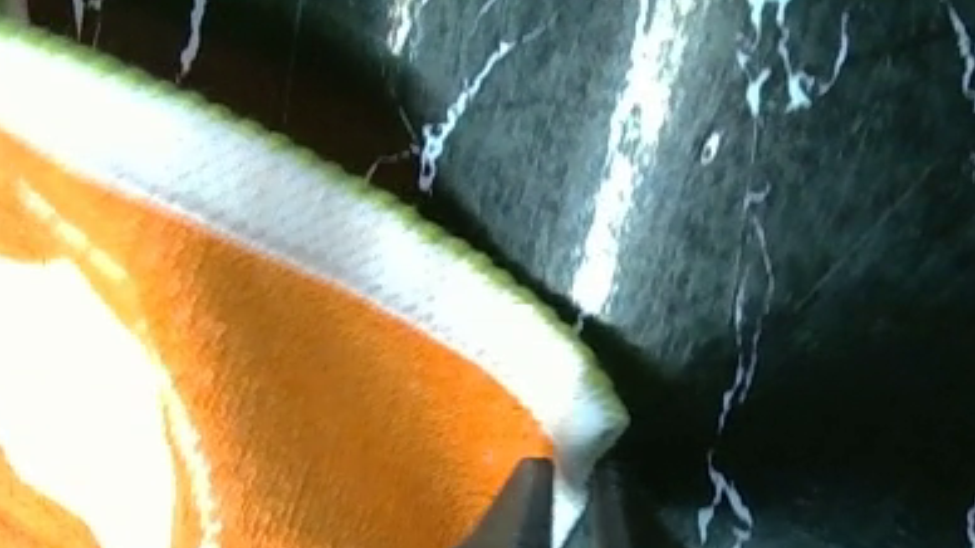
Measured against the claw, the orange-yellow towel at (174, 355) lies left.
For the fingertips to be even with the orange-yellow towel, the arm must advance 2 cm.
